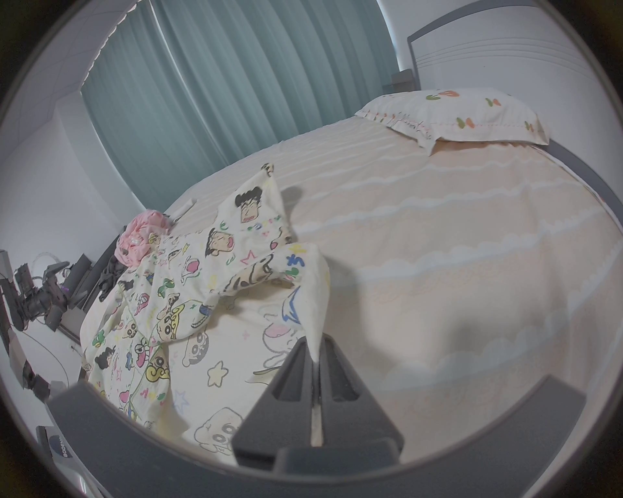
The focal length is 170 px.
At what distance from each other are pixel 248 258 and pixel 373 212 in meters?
0.147

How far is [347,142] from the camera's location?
1.391 ft

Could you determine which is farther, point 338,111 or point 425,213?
point 338,111

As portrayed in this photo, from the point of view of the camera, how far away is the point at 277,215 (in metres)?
0.205

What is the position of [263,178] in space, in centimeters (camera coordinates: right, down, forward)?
(-6.9, -10.3, 22.8)

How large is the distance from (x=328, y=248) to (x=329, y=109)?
1406 millimetres

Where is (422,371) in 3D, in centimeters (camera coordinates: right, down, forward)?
(6.1, 6.7, 6.9)

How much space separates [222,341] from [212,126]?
1.747m

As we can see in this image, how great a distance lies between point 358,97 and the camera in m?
1.007

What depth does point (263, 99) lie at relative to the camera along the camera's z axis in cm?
100.8

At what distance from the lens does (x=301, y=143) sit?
0.663 meters

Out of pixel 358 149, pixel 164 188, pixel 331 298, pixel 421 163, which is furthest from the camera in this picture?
pixel 164 188

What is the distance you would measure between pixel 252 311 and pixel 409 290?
0.121 metres

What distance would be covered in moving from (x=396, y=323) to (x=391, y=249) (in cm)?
6.3

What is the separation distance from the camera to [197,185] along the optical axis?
112.6cm

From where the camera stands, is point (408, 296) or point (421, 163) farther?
point (421, 163)

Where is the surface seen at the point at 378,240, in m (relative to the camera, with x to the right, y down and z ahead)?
(0.061, -0.008, 0.146)

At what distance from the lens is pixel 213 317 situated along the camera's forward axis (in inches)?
5.27

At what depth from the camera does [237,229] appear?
21.2 centimetres

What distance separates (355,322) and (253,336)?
77 mm

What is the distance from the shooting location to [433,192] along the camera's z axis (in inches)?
6.44

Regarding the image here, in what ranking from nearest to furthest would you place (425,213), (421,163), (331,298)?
(331,298), (425,213), (421,163)

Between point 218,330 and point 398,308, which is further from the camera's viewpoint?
point 218,330
